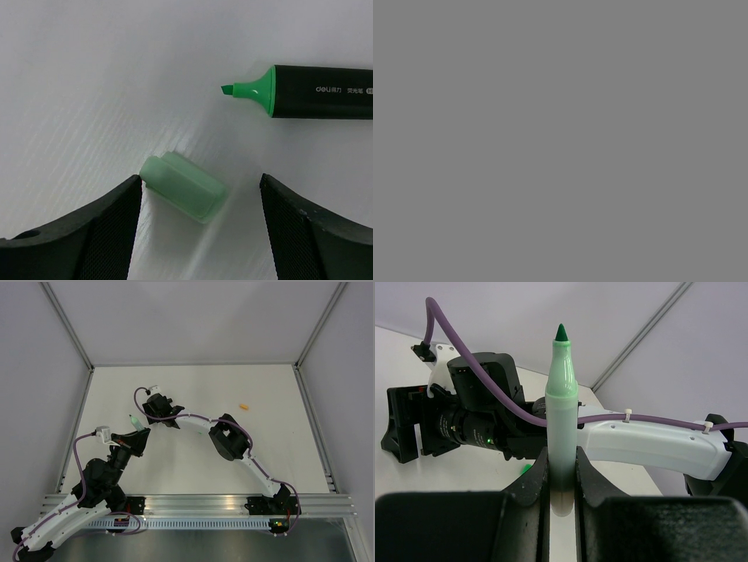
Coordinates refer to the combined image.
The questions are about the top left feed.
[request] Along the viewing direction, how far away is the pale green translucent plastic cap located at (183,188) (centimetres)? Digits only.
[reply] 14.4
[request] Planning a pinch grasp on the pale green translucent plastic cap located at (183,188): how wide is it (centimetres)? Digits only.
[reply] 2.5
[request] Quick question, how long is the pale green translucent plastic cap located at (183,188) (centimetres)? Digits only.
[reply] 4.9
